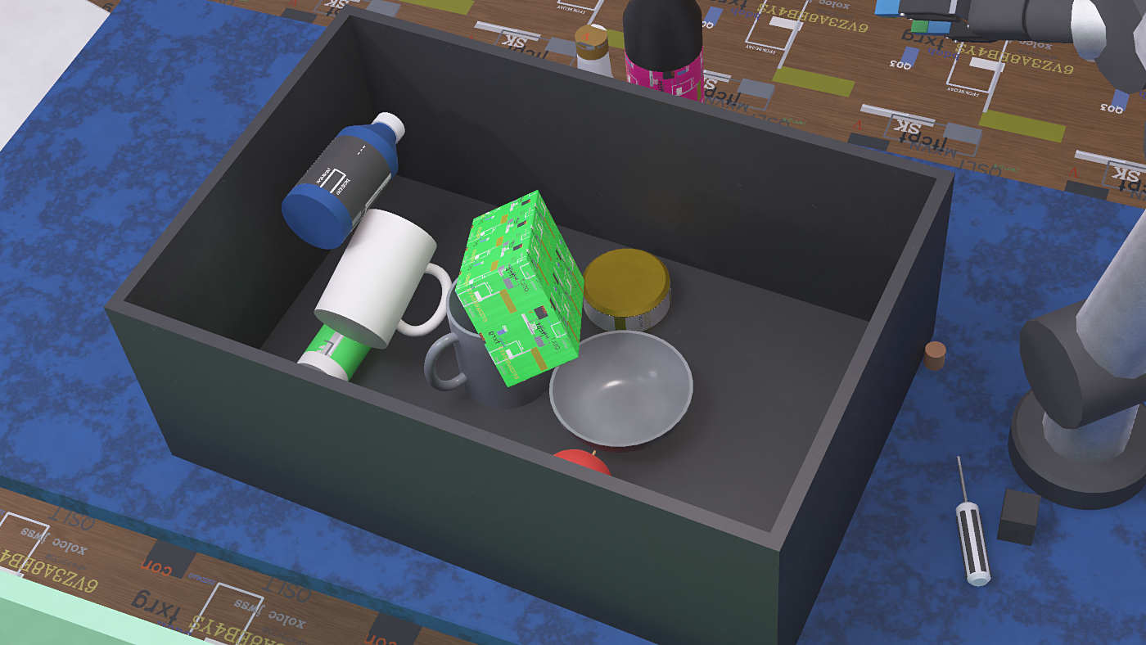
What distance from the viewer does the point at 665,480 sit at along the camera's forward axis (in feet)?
5.097

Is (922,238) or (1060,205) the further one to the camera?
(1060,205)

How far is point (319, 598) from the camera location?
2444 mm

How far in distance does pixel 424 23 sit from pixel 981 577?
1.982 metres

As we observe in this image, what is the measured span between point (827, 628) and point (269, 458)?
503 millimetres

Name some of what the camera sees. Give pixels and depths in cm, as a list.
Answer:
- mug (381, 281): 156.8 cm
- cap (934, 355): 159.4 cm

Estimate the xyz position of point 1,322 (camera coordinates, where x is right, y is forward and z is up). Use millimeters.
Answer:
(-570, 1735, 0)

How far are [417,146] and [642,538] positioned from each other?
0.590 metres

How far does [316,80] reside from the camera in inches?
64.10

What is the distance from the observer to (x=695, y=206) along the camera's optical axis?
1.633m

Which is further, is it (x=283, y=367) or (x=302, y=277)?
(x=302, y=277)

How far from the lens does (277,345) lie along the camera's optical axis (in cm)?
168.5

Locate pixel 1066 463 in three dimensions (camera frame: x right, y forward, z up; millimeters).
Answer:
(424, 1493, -121)

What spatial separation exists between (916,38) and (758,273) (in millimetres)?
1515

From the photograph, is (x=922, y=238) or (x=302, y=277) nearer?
(x=922, y=238)

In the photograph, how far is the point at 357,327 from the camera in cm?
157.0

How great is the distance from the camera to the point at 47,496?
1617mm

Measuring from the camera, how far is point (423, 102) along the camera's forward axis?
170.0cm
